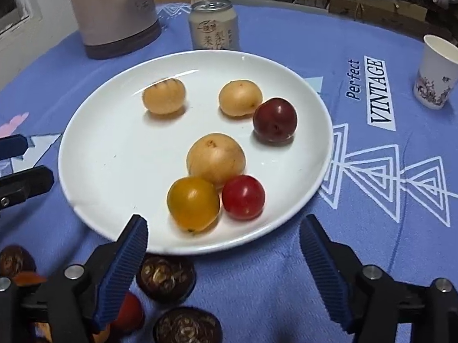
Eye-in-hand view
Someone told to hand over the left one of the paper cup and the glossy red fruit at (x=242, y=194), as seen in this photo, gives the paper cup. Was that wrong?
yes

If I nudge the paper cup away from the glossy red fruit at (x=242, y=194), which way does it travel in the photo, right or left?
right

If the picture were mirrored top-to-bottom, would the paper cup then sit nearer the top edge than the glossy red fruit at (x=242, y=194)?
no

